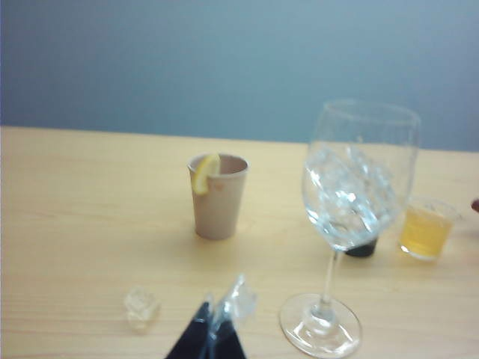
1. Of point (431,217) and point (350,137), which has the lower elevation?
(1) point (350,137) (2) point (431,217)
(2) point (431,217)
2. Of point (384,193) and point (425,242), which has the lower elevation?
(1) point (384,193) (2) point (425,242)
(2) point (425,242)
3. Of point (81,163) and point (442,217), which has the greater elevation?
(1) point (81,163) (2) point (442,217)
(2) point (442,217)
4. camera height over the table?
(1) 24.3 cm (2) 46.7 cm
(1) 24.3 cm
